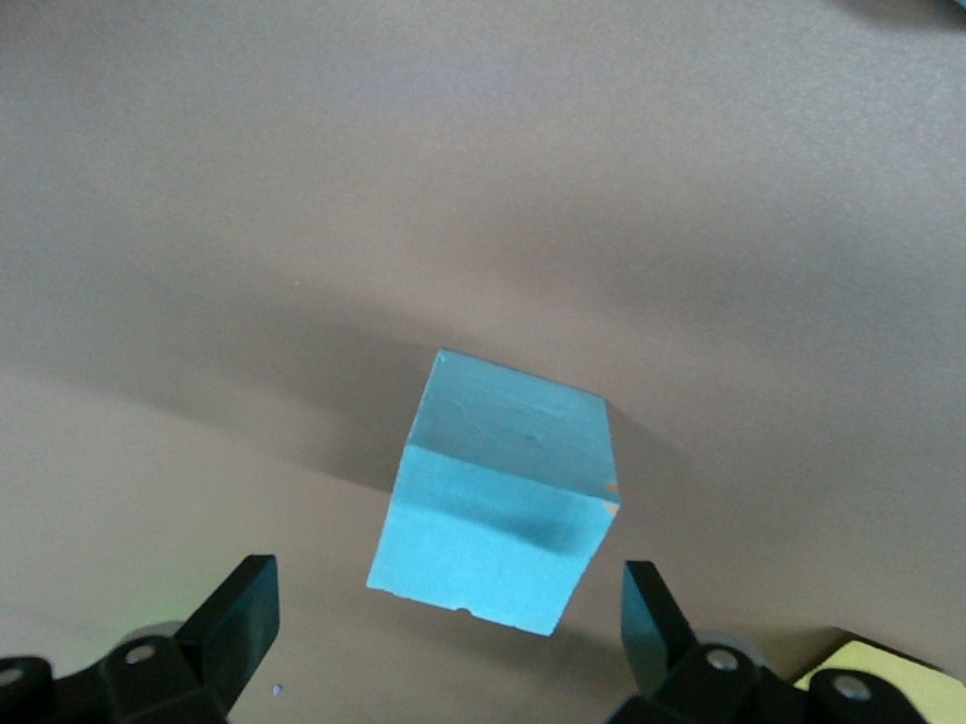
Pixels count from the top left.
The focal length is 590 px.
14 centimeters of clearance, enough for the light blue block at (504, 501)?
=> Yes
